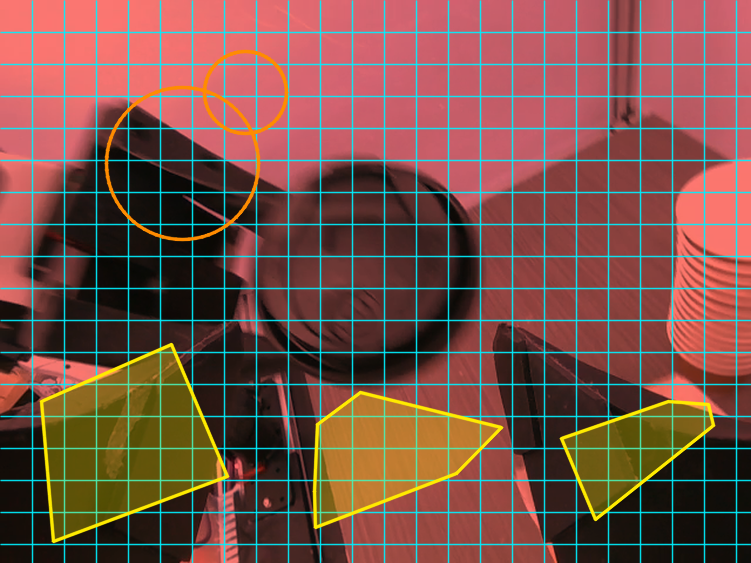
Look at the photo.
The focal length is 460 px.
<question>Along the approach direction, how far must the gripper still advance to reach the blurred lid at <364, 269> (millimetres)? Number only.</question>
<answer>25</answer>
